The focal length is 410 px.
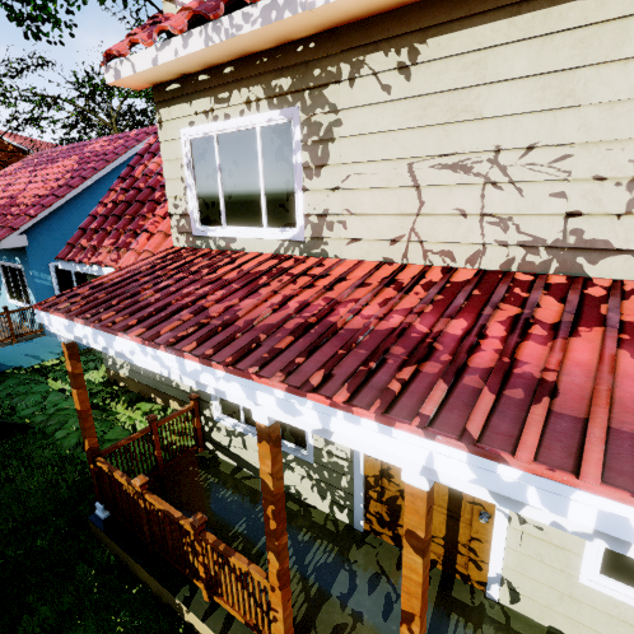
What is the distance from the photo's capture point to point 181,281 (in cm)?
460

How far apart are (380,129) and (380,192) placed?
1.87ft

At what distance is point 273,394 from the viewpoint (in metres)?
2.60

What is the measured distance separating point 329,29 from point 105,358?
952 cm

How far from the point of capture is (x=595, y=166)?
9.82 feet

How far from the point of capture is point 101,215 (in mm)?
9448

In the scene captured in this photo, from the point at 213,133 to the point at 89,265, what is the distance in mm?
5263

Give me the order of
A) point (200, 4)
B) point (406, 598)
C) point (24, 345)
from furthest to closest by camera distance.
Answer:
point (24, 345), point (200, 4), point (406, 598)

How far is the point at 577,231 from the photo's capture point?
10.4 ft

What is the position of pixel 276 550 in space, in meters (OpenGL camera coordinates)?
(-0.34, -1.92, -3.37)

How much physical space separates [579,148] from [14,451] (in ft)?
32.4

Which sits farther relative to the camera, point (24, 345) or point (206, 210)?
point (24, 345)

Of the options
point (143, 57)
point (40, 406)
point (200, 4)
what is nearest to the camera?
point (200, 4)

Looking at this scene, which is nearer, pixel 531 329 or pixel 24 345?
pixel 531 329

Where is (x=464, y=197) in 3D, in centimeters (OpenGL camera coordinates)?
(126, 103, -356)

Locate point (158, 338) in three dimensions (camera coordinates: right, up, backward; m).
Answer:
(-1.36, -0.18, -3.42)

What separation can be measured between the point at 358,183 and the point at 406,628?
3.64 m

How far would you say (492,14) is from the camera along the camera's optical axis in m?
3.10

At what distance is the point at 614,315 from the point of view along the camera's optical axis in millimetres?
2674

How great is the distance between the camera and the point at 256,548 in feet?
16.8

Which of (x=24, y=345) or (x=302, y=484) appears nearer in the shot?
(x=302, y=484)

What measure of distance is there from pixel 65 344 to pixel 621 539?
535 centimetres

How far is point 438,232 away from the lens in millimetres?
3757
